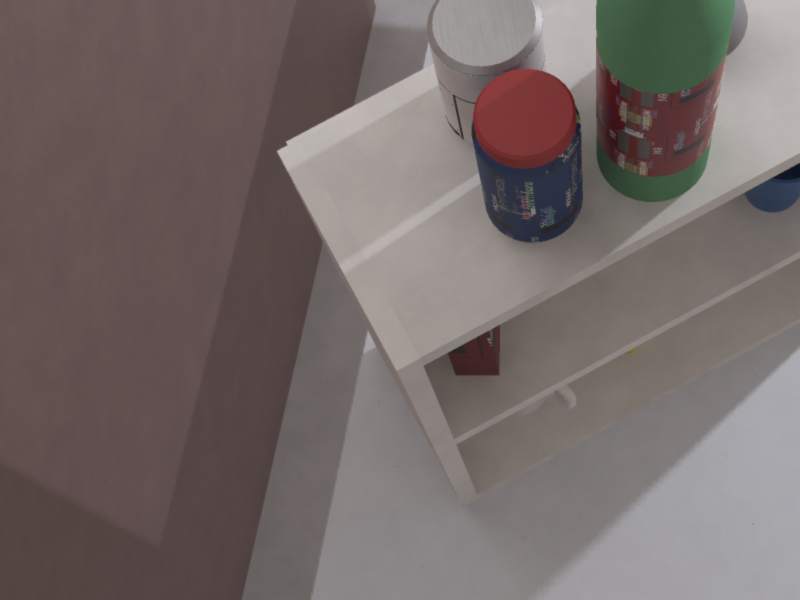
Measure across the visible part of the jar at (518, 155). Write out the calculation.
Physical size ~ 6.4 cm
Endpoints: (476, 158), (581, 153)
Size in pixels = sqrt((581 - 476)**2 + (158 - 153)**2) = 105 px
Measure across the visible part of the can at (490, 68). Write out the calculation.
Physical size ~ 7.3 cm
Endpoints: (436, 73), (545, 65)
Size in pixels = sqrt((545 - 436)**2 + (73 - 65)**2) = 109 px
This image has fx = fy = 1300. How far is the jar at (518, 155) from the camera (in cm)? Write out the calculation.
Distance = focal length * physical size / size in pixels = 1300 * 6.4 / 105 = 79.2 cm
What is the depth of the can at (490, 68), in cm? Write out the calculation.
Distance = focal length * physical size / size in pixels = 1300 * 7.3 / 109 = 87.1 cm
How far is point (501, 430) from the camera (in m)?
1.30
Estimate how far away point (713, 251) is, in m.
1.10
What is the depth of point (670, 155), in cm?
82.1
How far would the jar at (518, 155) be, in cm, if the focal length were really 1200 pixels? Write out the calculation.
Distance = focal length * physical size / size in pixels = 1200 * 6.4 / 105 = 73.1 cm
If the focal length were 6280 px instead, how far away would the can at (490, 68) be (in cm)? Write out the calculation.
Distance = focal length * physical size / size in pixels = 6280 * 7.3 / 109 = 420.6 cm
